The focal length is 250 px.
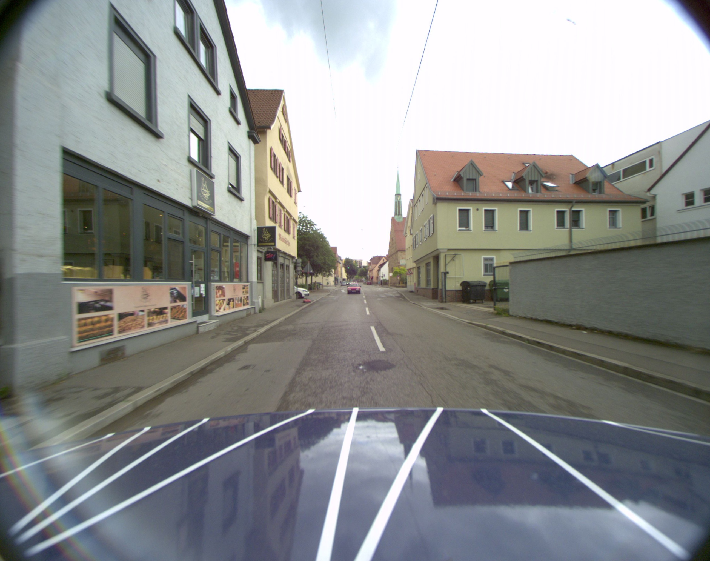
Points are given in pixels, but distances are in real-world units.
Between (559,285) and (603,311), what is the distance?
4.71ft

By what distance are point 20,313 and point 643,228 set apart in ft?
107

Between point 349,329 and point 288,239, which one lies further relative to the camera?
point 288,239

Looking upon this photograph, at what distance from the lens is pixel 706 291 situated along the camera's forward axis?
14.7 ft

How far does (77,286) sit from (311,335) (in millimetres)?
5292

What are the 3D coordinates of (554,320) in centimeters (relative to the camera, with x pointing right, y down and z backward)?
(618, 116, -777)

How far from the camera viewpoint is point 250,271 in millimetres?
11447

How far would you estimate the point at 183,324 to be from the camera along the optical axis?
6816 mm

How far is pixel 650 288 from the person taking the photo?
530 centimetres

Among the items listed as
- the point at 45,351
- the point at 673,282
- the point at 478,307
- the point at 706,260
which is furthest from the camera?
the point at 478,307

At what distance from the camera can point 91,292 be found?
447 centimetres

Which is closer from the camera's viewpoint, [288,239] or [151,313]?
[151,313]

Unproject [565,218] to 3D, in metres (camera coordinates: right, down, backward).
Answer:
(14.53, -4.53, -17.36)

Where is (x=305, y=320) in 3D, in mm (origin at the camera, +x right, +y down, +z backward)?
(-2254, 1671, -11078)

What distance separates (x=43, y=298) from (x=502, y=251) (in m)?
19.9

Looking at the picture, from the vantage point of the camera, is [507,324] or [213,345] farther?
[507,324]

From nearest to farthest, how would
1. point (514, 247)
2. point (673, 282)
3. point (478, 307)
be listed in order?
point (673, 282) < point (478, 307) < point (514, 247)

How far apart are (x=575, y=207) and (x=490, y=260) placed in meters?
7.00

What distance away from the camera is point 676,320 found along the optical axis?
4903 millimetres

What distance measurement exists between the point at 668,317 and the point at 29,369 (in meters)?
10.9

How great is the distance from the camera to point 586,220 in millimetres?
17248

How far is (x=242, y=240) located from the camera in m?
10.9

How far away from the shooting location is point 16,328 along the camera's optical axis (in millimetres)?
3371
